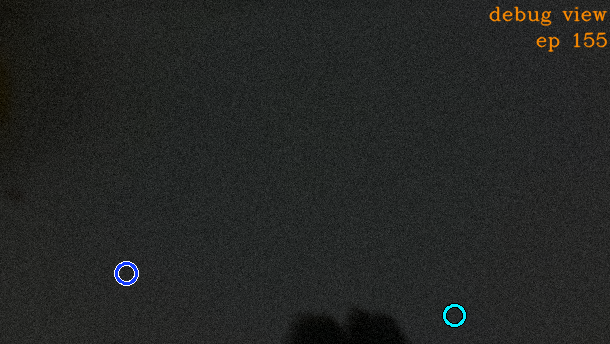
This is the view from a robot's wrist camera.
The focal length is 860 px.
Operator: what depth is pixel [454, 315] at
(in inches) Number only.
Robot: 13.2
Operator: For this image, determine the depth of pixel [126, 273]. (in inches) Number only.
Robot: 14.4
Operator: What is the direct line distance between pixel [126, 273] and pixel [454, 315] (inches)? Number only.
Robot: 5.4
